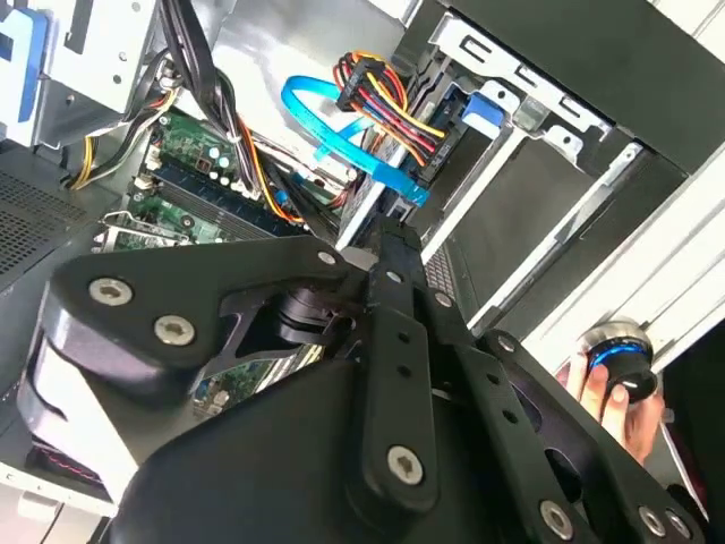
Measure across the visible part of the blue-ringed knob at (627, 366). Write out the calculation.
Actual size ≈ 7.5 cm
Opposite edges: (599, 324), (647, 396)
Size in the image = √((647 - 599)² + (396 - 324)²) = 87 px
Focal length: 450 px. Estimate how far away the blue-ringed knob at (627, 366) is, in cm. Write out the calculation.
Distance = focal length · actual size / size in the image = 450 · 7.5 / 87 = 38.8 cm
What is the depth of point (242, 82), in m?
0.332
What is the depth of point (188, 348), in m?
0.068
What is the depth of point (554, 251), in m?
0.205
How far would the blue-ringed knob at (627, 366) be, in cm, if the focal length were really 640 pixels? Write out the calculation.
Distance = focal length · actual size / size in the image = 640 · 7.5 / 87 = 55.2 cm
